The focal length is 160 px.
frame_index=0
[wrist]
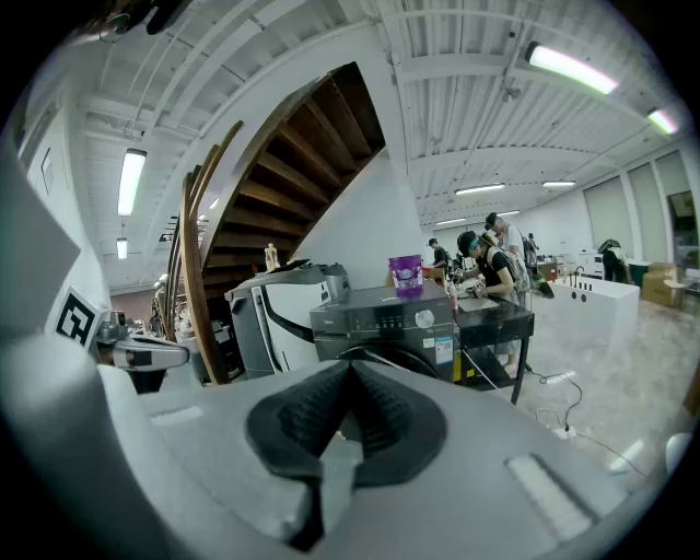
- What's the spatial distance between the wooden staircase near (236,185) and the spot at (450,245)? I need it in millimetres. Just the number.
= 5246
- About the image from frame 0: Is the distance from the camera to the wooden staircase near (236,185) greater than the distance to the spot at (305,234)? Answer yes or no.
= No
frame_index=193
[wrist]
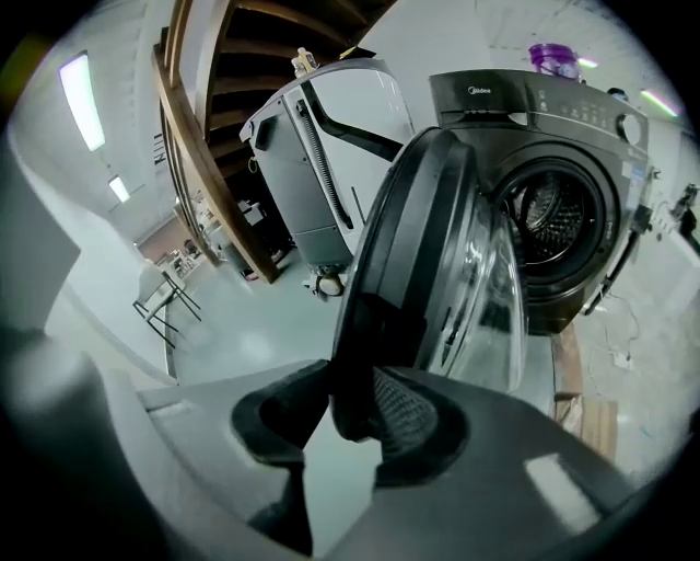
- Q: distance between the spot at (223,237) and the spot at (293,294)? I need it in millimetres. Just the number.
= 874
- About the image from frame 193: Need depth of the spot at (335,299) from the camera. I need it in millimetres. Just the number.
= 1031
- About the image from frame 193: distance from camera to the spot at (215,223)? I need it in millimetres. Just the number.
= 1199
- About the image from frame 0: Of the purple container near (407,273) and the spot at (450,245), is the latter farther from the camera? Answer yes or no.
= Yes
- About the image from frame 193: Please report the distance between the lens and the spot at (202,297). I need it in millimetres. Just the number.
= 1763
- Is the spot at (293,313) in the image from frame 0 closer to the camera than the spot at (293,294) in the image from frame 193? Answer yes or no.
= Yes
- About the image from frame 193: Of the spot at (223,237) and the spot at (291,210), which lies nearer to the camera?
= spot at (291,210)
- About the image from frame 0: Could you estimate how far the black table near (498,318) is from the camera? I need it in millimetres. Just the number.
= 798
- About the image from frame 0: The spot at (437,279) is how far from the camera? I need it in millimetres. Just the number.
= 1519
